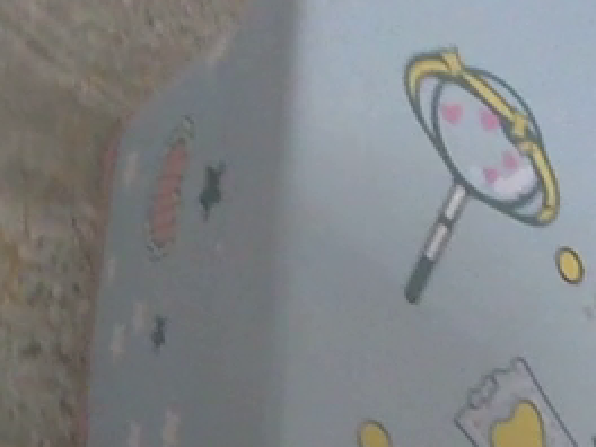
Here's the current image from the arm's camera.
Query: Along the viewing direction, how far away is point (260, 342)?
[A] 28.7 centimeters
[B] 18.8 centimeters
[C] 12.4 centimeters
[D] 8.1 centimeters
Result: [D] 8.1 centimeters
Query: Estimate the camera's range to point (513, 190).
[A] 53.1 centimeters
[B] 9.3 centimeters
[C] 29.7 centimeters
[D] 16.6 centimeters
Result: [B] 9.3 centimeters
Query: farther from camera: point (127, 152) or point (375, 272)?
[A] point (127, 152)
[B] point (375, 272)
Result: [A] point (127, 152)
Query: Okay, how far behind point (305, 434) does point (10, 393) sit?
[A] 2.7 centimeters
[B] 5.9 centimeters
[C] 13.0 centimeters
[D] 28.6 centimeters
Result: [B] 5.9 centimeters
